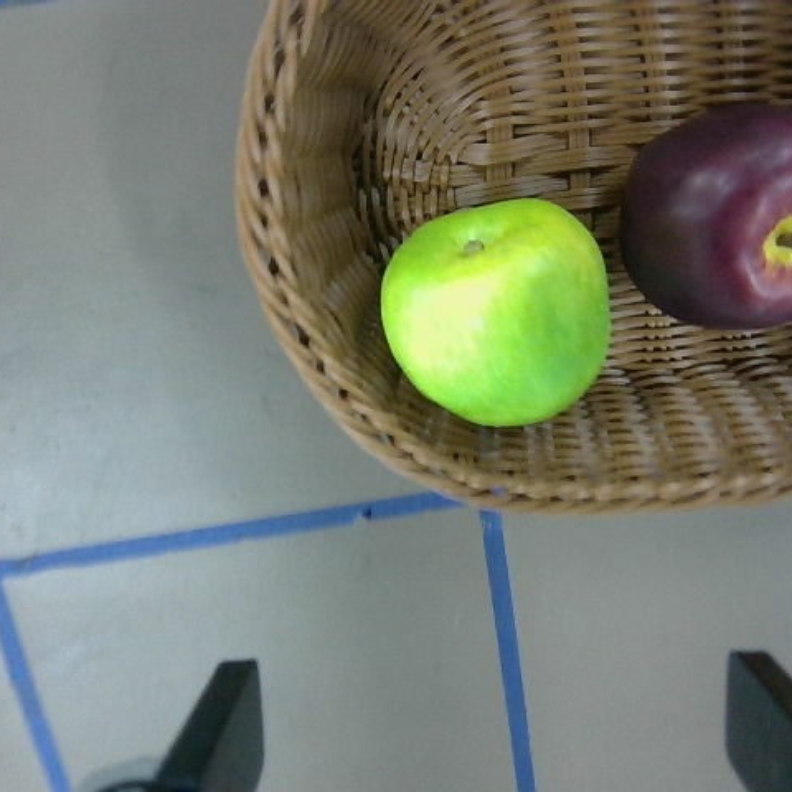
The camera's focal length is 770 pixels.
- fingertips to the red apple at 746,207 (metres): 0.17
